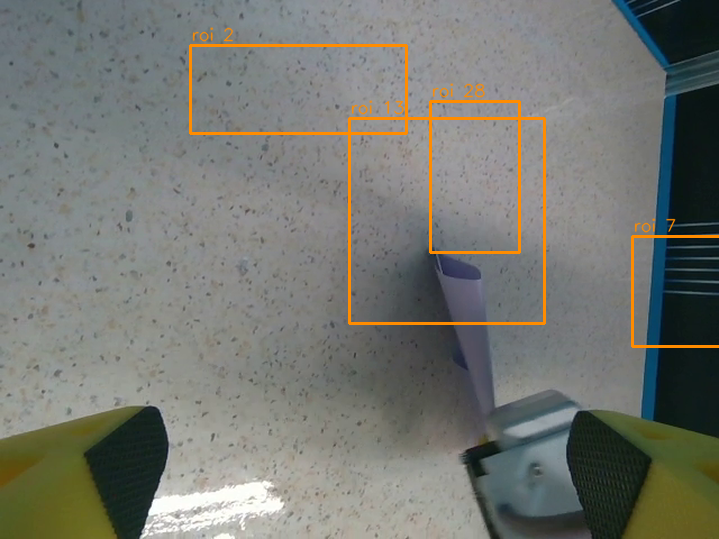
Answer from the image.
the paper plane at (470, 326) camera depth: 317 millimetres.
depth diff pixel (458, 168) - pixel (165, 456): 271 millimetres.
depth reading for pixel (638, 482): 70 millimetres.
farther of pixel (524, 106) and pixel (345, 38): Pixel (524, 106).
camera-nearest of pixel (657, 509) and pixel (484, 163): Pixel (657, 509).
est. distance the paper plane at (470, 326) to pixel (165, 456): 252 millimetres.
